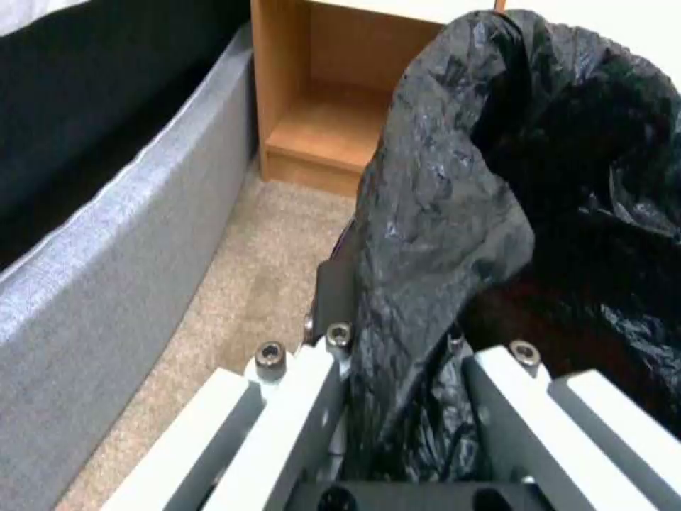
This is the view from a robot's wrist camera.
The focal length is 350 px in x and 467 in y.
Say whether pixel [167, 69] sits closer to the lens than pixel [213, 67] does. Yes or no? Yes.
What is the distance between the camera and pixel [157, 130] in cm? 48.1 cm.
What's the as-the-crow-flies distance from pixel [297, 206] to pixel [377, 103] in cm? 30.1 cm.
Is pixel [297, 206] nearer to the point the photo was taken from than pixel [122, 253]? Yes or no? No.
